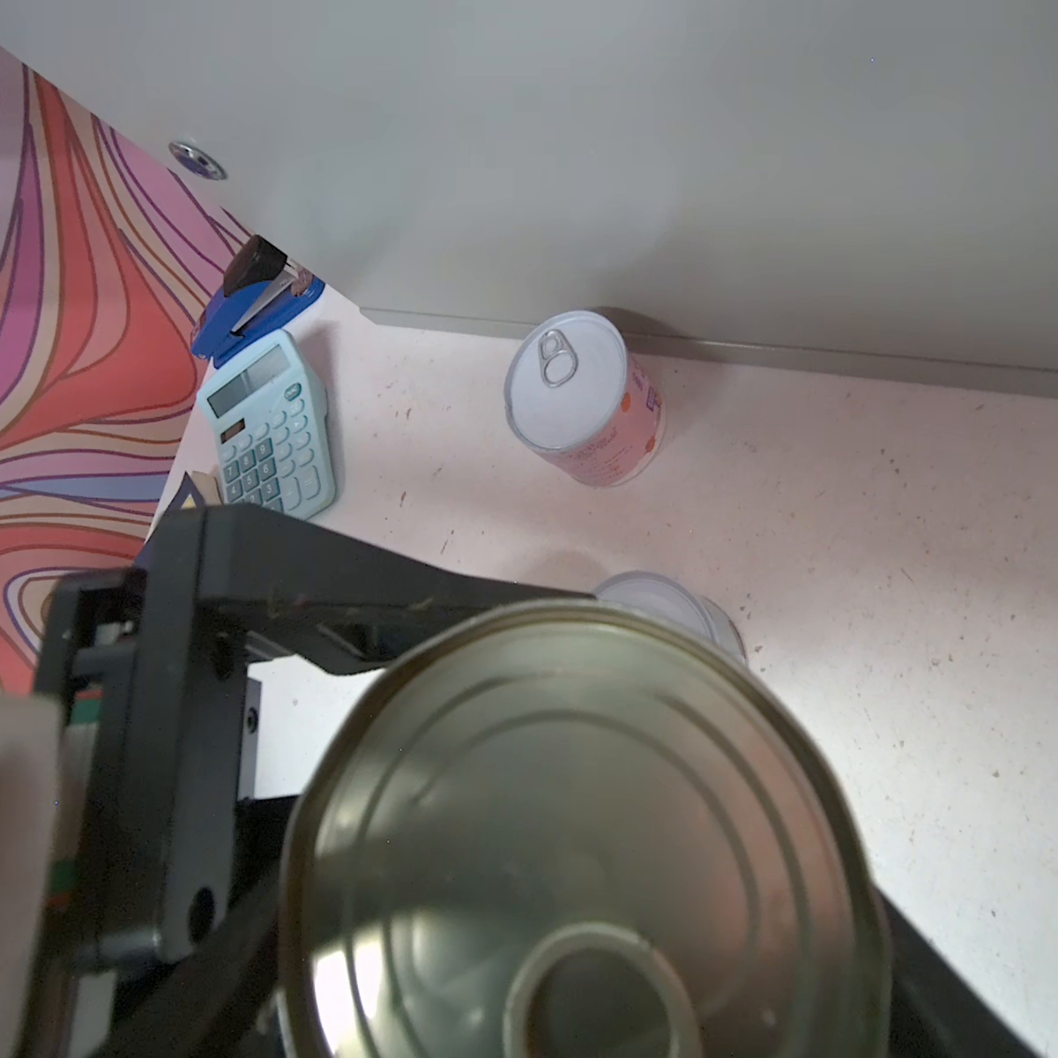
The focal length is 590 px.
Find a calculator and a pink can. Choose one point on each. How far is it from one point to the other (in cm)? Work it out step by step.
Calculator: pixel (265, 394), depth: about 50.0 cm
Pink can: pixel (583, 402), depth: about 30.7 cm
Gap in the image plane: about 26.4 cm
Depth gap = 50.0 - 30.7 = 19.3 cm
Total distance = sqrt(gap in the image plane^2 + depth gap^2) = sqrt(26.4^2 + 19.3^2) = 32.7 cm
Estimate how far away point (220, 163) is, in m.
0.321
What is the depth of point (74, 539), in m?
0.611
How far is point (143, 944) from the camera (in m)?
0.088
